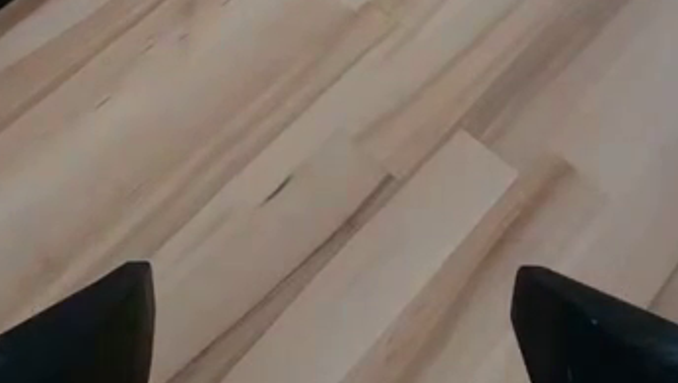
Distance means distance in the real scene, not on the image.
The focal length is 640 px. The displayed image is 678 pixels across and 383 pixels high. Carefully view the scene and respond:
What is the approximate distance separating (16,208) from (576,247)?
0.305m

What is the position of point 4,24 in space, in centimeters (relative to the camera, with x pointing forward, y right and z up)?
(37.2, -20.4, 10.2)

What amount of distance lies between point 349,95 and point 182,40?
10.7 centimetres

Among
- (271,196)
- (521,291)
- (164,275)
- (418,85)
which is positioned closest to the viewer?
(521,291)

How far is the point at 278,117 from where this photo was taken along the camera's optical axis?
0.369 m

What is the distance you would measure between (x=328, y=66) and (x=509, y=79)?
0.362ft

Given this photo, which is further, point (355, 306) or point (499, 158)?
point (499, 158)

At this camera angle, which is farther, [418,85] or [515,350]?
[418,85]

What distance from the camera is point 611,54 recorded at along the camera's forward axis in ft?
1.347

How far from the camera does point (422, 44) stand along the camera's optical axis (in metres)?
0.399

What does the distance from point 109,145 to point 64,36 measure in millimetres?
80

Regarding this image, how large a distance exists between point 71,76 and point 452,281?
0.247 m

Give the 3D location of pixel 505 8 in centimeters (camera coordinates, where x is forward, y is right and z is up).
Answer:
(41.6, 10.5, 11.6)

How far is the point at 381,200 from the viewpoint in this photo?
1.171 feet

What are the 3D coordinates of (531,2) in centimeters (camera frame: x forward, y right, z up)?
(41.9, 12.2, 12.1)

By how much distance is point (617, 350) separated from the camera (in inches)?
3.25

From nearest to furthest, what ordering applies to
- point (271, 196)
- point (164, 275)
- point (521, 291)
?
1. point (521, 291)
2. point (164, 275)
3. point (271, 196)

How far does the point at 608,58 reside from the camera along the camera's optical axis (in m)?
0.409

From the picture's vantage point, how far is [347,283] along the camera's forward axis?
1.108ft

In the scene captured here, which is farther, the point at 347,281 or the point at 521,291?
the point at 347,281

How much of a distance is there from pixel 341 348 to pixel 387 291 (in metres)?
0.039

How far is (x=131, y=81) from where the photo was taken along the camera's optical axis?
14.44 inches

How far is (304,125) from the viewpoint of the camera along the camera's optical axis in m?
0.369
